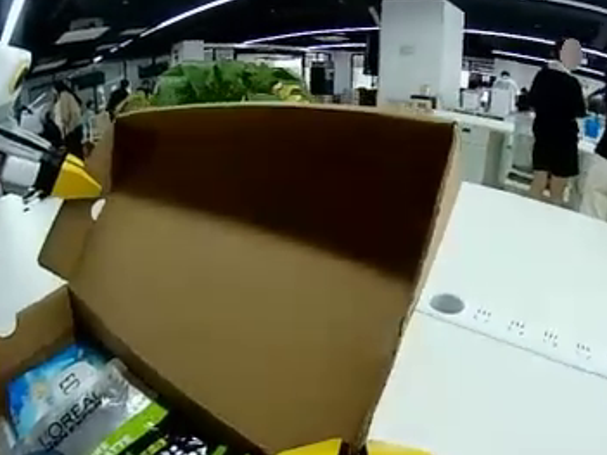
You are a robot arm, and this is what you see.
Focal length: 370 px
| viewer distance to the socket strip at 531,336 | 32.2 centimeters. |
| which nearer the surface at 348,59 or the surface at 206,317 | The surface at 206,317. |
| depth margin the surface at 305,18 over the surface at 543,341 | 532.7 centimeters. |
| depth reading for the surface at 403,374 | 29.4 centimeters. |
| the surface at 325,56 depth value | 598.2 centimeters. |
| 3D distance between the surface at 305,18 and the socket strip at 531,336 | 653.9 centimeters. |
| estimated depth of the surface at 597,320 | 33.2 centimeters. |
